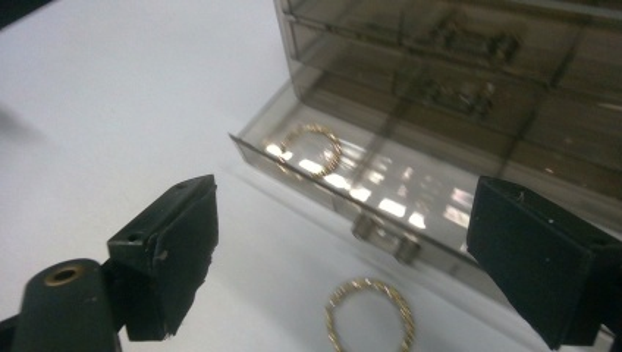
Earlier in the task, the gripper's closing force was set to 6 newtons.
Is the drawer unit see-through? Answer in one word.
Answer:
Yes
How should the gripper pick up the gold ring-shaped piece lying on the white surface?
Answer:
Grip its twisted band gently so it isn't bent or squashed.
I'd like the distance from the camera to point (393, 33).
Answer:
16.2 centimeters
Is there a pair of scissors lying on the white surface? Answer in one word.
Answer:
No
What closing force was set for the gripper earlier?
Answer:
6 newtons
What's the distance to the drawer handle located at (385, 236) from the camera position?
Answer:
17.0 centimeters
